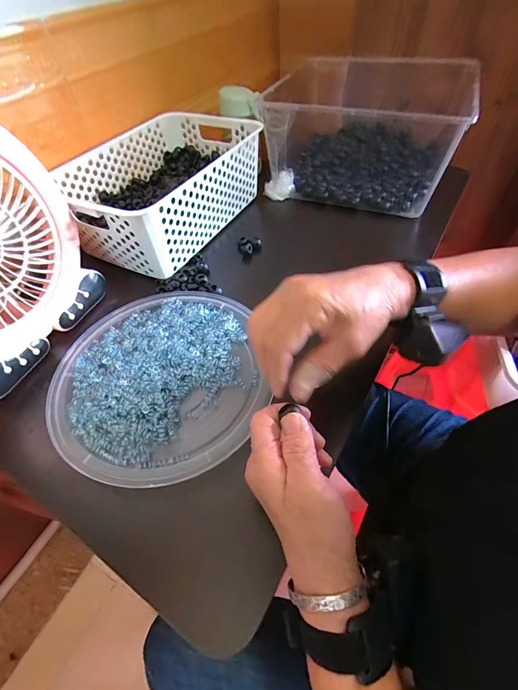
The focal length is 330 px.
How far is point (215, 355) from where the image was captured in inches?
14.45

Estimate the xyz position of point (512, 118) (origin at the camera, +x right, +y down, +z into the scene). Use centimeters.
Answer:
(50.2, -44.9, 64.5)

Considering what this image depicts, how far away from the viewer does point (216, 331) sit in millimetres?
385

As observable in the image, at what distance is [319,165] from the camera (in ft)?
2.050

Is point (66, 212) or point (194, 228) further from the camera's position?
point (194, 228)

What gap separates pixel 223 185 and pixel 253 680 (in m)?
0.623

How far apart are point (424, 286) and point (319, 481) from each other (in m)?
0.176

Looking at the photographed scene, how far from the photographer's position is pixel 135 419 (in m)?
0.322

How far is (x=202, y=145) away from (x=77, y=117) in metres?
0.208

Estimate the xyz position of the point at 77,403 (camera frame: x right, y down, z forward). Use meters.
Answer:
(-0.187, 0.060, 0.336)

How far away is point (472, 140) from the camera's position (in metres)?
0.664

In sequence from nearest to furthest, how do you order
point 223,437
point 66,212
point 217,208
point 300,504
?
point 300,504, point 223,437, point 66,212, point 217,208

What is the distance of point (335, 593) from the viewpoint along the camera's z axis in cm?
20.5

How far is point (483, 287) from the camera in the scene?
0.294 metres

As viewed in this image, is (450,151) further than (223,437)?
Yes

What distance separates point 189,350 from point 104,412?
107 millimetres

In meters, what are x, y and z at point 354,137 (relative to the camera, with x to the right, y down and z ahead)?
(0.186, -0.402, 0.632)

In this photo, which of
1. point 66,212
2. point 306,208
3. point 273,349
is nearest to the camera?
point 273,349

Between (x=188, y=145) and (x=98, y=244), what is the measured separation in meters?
0.295

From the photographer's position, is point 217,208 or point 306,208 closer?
point 217,208

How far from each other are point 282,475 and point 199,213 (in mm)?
378

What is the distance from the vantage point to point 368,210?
550mm

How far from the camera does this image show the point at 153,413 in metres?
0.325
